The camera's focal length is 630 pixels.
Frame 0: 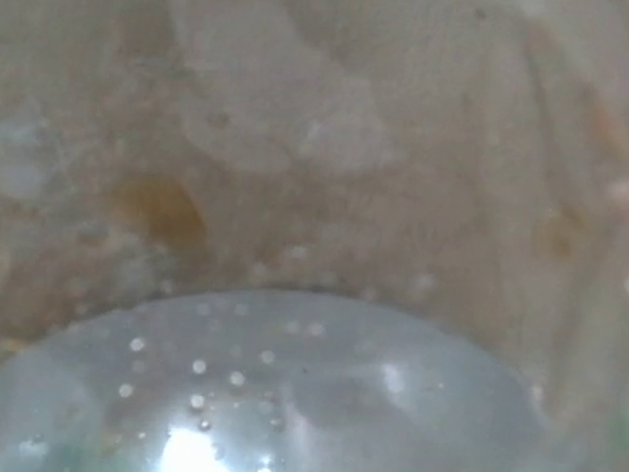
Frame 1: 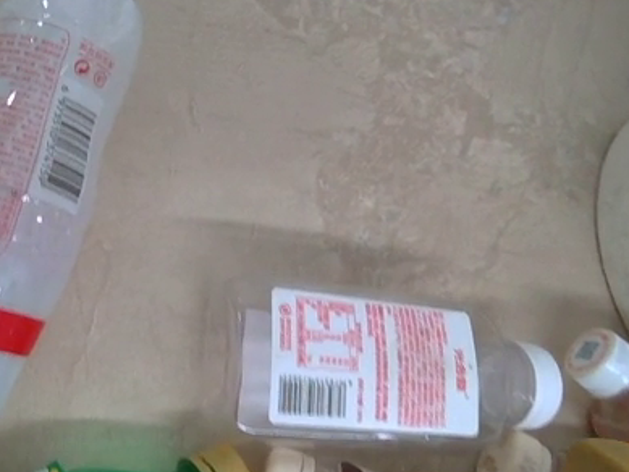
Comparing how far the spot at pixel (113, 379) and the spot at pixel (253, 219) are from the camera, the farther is the spot at pixel (253, 219).
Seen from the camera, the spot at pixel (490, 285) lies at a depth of 35 cm.
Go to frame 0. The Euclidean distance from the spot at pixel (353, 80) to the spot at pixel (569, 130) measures 3 cm.
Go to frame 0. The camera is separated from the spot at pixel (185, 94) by 7 cm.
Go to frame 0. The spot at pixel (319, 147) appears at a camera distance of 8 cm.
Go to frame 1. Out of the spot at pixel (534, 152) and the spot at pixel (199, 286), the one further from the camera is the spot at pixel (534, 152).
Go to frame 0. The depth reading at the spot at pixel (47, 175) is 7 cm.
